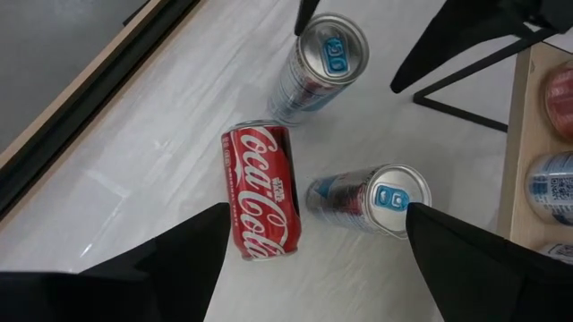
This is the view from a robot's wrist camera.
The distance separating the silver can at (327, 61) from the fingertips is 5.1 inches.
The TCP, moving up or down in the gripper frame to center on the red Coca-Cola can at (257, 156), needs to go 0.9 inches down.
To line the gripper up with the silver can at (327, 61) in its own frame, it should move 0.6 inches right and 2.1 inches up.
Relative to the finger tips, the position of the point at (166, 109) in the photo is higher.
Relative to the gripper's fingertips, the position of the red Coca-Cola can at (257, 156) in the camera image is higher.
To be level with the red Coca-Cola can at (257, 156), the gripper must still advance 5.5 inches.
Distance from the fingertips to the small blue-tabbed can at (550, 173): 7.4 inches.
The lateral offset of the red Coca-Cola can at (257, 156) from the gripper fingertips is 1.5 inches left.
